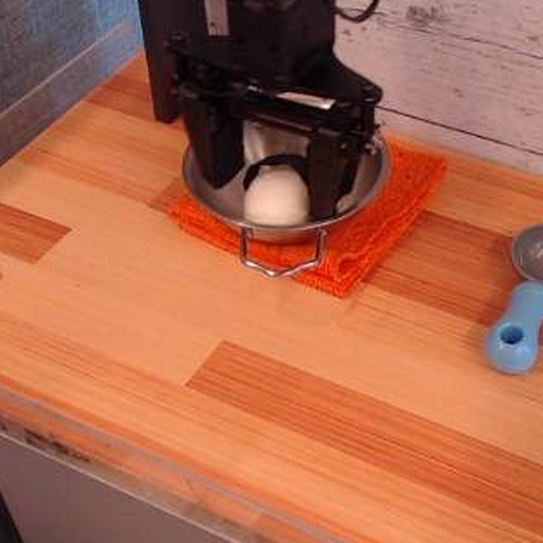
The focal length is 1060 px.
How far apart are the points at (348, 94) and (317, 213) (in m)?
0.063
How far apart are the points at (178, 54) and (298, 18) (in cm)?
6.3
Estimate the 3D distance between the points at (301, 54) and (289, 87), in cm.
1.5
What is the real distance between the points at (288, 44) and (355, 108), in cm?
4.1
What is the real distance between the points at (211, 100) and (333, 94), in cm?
6.2
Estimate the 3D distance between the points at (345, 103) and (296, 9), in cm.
4.6
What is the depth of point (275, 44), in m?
0.429
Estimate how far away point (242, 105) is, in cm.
46.6
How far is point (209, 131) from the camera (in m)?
0.473
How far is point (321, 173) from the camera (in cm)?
45.9
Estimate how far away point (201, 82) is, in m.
0.466
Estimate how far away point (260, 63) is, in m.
0.439
